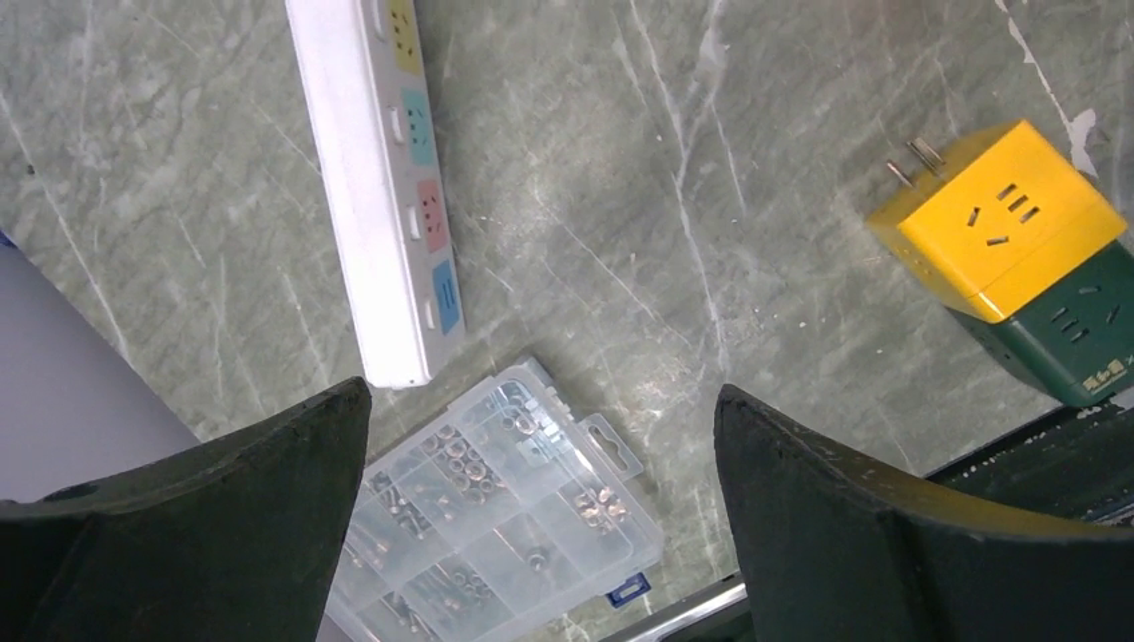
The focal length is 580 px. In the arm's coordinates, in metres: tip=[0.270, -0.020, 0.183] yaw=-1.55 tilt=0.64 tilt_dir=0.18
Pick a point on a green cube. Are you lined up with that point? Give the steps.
Green cube: at (1061, 344)
Spot straight below the gripper: (594, 276)
Error right in the picture ≈ 0.203 m
Error up in the picture ≈ -0.013 m
Picture right, in the arm's axes = (cos(yaw), sin(yaw)) = (cos(-1.55), sin(-1.55)) = (0.021, -1.000)
Picture up, in the arm's axes = (-sin(yaw), cos(yaw)) = (1.000, 0.021)
Move = error right · picture right + error up · picture up = 0.203 · (0.021, -1.000) + (-0.013) · (1.000, 0.021) = (-0.009, -0.203) m
Goal = tip + move = (0.270, -0.020) + (-0.009, -0.203) = (0.261, -0.223) m
Distance to move = √((-0.009)² + (-0.203)²) = 0.203 m
Lined up (within 0.02 m)? 0.203 ≥ 0.02, so no
